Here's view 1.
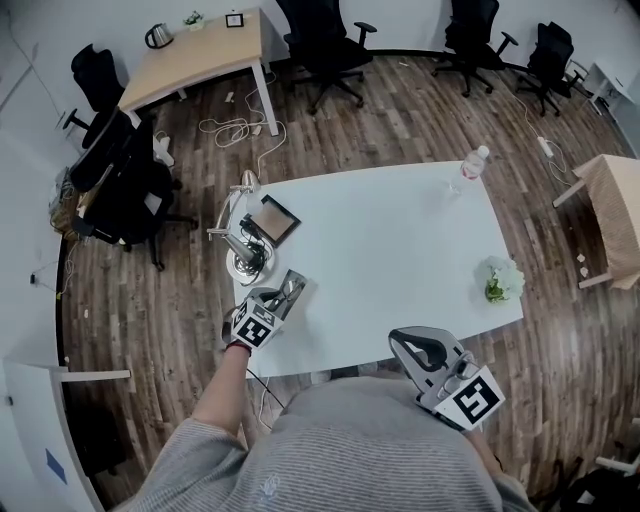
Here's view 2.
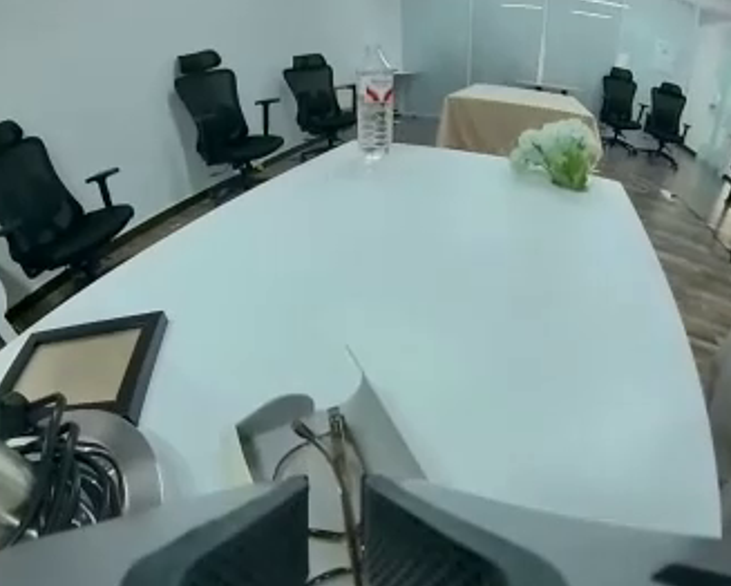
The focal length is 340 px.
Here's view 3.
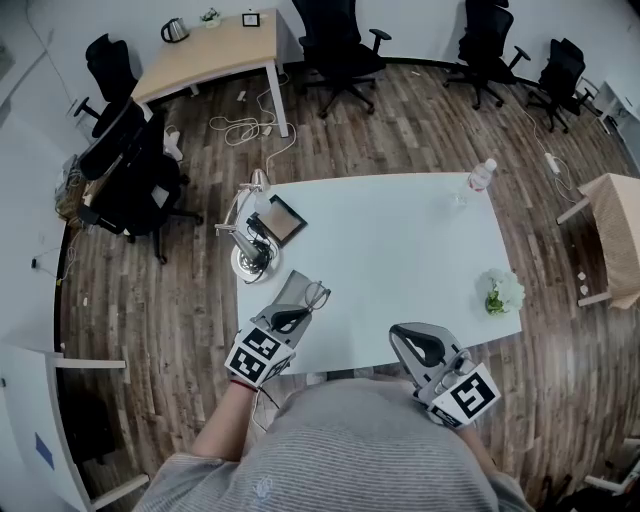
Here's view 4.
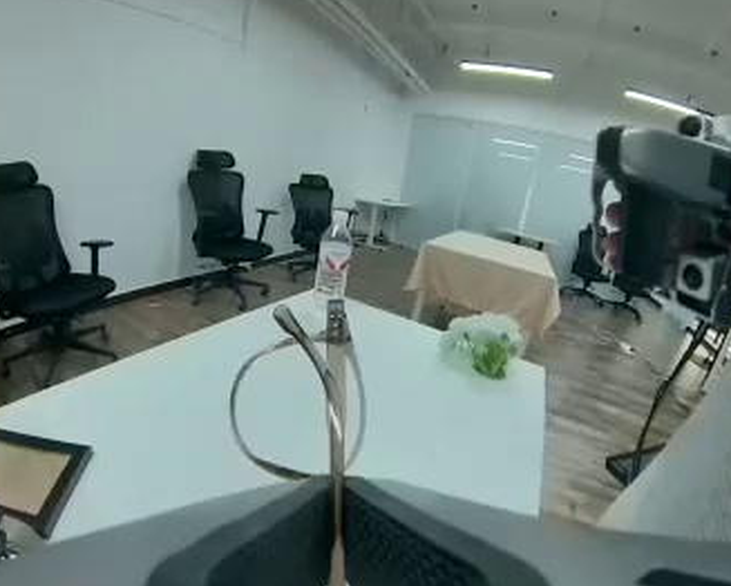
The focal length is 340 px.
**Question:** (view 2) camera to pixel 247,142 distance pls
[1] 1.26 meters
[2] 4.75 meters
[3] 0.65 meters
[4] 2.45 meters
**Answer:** 4

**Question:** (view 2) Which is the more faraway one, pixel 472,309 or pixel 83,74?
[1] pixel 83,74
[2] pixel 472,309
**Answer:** 1

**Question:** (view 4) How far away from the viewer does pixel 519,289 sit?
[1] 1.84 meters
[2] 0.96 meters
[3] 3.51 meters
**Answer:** 1

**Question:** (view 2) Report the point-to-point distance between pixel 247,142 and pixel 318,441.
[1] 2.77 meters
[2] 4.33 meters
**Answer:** 1

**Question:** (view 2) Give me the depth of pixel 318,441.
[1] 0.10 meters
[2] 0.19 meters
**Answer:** 2

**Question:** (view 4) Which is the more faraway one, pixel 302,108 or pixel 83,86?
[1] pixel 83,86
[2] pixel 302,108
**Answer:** 2

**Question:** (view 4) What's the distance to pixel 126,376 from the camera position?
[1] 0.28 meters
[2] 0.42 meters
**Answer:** 2

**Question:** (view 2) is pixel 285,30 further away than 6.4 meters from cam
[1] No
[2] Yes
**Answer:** 1

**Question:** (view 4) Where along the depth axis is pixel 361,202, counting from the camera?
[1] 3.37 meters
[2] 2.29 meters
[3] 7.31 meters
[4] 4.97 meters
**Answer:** 4

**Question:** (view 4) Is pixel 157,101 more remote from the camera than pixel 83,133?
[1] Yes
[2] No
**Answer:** 1

